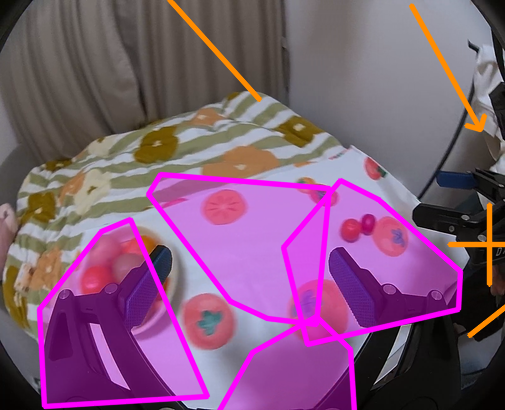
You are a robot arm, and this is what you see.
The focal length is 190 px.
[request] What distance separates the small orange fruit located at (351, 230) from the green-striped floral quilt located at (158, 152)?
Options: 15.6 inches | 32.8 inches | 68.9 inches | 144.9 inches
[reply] 32.8 inches
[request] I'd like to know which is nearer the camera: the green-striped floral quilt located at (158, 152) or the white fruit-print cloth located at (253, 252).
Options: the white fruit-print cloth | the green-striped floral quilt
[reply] the white fruit-print cloth
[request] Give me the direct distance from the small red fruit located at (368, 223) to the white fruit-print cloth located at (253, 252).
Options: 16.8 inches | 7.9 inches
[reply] 7.9 inches
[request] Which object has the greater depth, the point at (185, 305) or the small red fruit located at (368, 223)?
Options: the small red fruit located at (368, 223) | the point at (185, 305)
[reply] the small red fruit located at (368, 223)
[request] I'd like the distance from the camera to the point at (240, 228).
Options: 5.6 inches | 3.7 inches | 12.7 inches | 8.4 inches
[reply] 12.7 inches
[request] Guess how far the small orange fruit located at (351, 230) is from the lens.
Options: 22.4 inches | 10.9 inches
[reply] 10.9 inches
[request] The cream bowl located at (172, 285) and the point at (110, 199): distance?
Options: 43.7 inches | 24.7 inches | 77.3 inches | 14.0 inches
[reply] 24.7 inches
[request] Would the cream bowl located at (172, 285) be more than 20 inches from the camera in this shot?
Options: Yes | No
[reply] No
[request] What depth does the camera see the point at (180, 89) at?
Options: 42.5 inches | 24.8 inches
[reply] 42.5 inches
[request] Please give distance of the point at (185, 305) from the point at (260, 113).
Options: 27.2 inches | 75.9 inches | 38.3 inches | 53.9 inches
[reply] 38.3 inches
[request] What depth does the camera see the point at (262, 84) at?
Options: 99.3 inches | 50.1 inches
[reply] 50.1 inches
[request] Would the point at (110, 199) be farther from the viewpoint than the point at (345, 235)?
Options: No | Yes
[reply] Yes
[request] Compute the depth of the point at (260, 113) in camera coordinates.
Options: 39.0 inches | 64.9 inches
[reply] 39.0 inches
